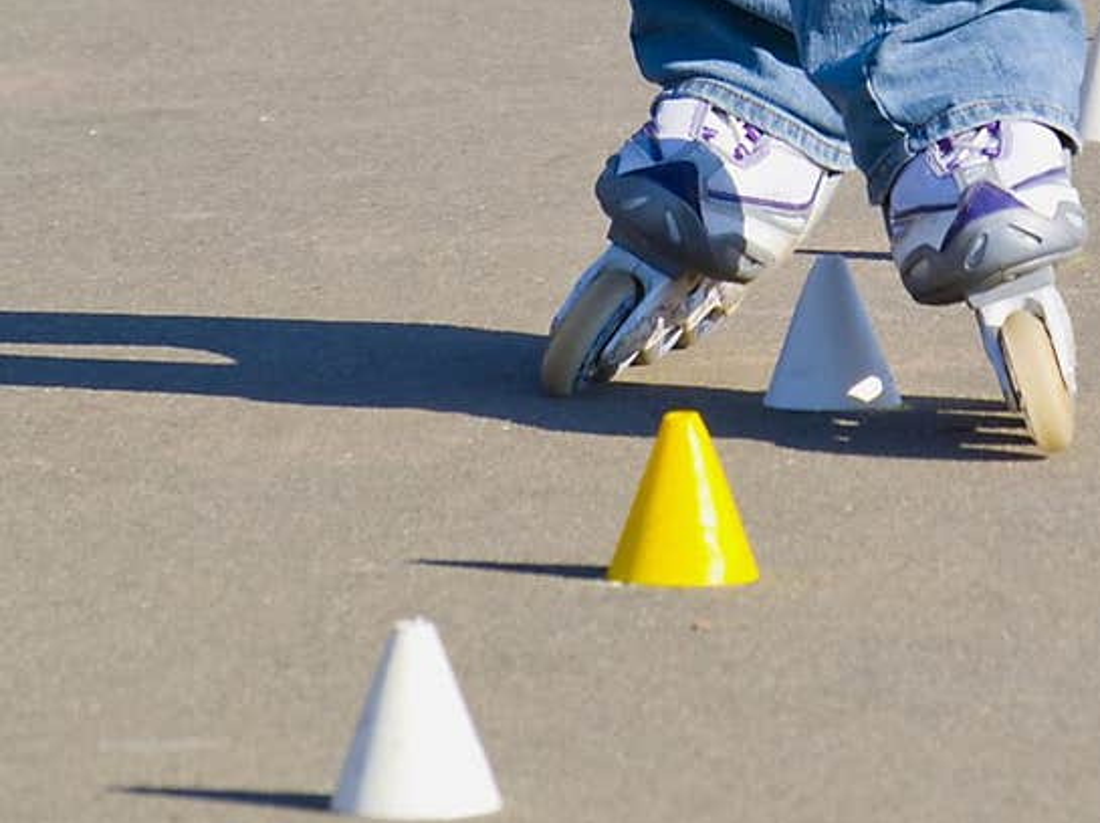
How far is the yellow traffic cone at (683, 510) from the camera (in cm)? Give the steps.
Endpoints: (683, 409), (683, 591)
Physical span ≈ 11.7 cm
Span in pixels = 591 - 409 = 182 px
Focal length ≈ 10260 px
Depth = focal length * physical span / span in pixels = 10260 * 11.7 / 182 = 659.6 cm
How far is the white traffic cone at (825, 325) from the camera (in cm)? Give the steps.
Endpoints: (831, 255), (830, 416)
Physical span ≈ 11.6 cm
Span in pixels = sqrt((831 - 830)^2 + (416 - 255)^2) = 161 px
Depth = focal length * physical span / span in pixels = 10260 * 11.6 / 161 = 739.2 cm
